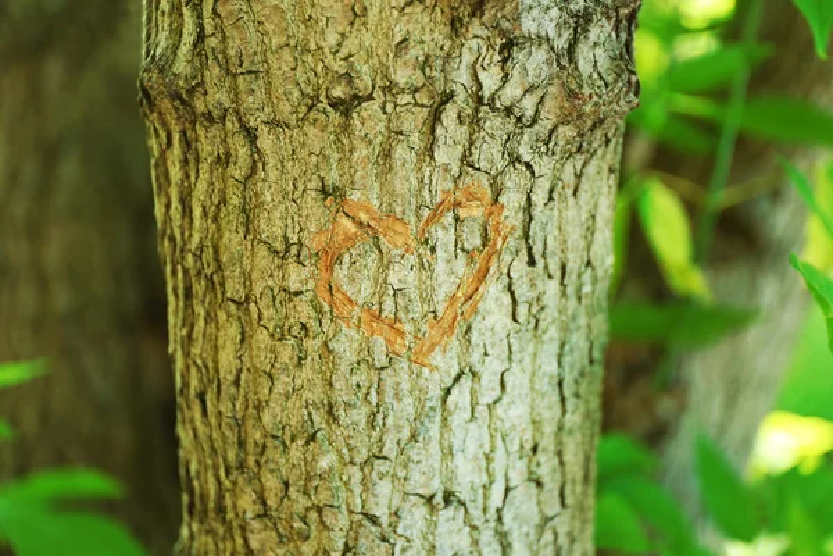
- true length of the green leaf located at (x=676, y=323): 0.103 m
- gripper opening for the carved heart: 0.090 m
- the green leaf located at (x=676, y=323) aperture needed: 0.030 m
